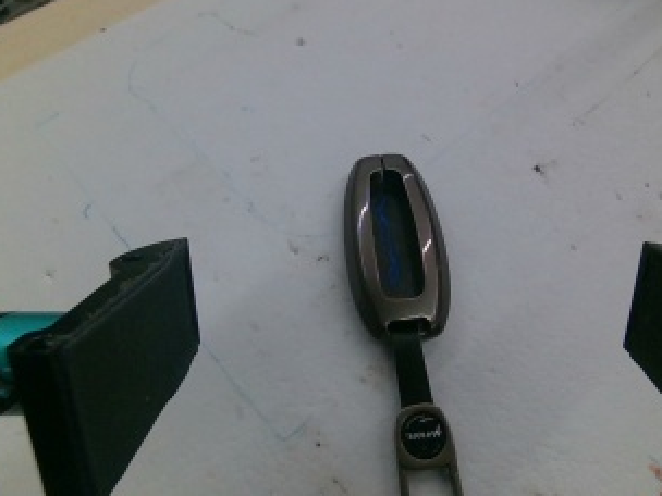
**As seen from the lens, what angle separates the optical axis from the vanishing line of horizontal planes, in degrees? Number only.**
62

